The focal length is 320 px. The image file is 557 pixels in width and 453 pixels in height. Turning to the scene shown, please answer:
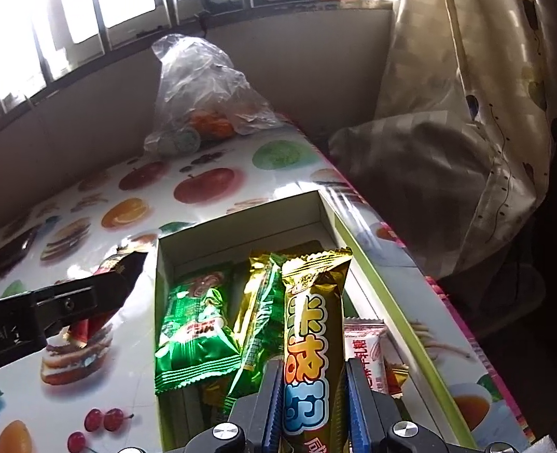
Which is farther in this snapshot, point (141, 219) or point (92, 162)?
point (92, 162)

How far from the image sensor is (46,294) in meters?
0.10

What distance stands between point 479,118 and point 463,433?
1.583ft

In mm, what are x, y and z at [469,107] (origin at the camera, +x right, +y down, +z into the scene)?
(299, -210, 430)

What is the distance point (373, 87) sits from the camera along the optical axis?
650 mm

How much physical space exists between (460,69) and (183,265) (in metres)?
0.49

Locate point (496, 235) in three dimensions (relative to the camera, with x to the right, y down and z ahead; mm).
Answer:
(360, 0, 444)

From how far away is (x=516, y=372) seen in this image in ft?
1.77

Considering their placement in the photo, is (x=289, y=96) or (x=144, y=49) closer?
(x=144, y=49)

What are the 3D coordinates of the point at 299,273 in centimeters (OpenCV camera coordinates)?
(0.9, 2.0, 13.3)

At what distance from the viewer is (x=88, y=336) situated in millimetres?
124

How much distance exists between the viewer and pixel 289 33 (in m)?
0.56

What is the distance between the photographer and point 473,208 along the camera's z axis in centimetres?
47.4

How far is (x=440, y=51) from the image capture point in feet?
1.72

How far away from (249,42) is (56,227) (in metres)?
0.48

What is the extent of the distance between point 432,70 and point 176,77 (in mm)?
483

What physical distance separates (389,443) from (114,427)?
20.2 centimetres

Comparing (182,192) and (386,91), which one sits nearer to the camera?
(182,192)

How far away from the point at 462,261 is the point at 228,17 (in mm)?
620

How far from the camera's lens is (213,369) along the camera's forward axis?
0.513 feet

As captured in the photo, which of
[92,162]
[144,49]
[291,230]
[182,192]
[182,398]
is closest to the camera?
[182,398]

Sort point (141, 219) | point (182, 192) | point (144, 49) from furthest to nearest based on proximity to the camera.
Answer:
point (144, 49), point (182, 192), point (141, 219)

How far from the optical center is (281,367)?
0.11 metres
